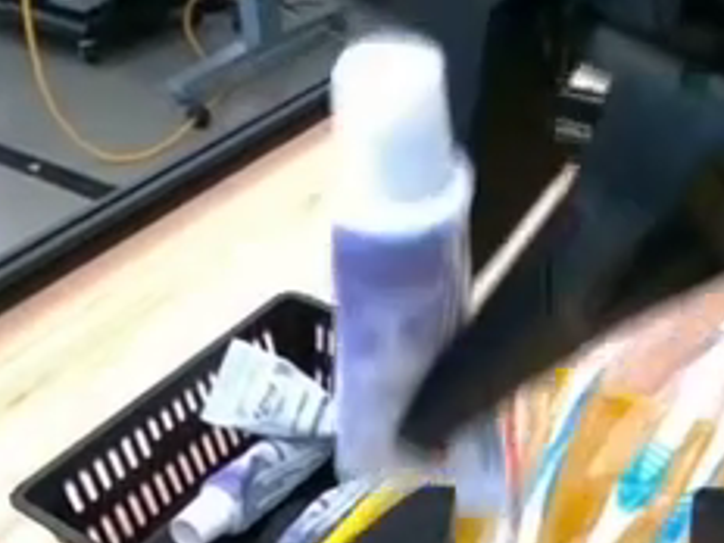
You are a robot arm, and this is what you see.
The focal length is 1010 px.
[INFO] measured depth of the tube at pixel [394, 235] (millimeters): 157
[INFO] foreground pick, the surface at [500, 351] vs the black basket at pixel [207, 463]: surface at [500, 351]
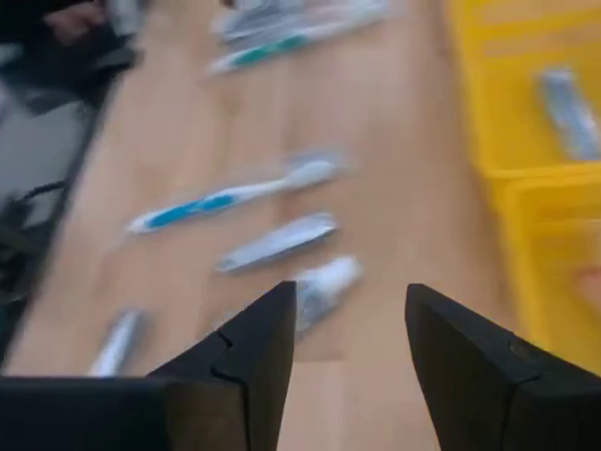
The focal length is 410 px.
[INFO] measured depth of the tube at pixel [570, 113] (millimeters): 237
[INFO] foreground pick, the surface at [120, 73] vs the tubes at pixel [278, 241]: tubes at pixel [278, 241]
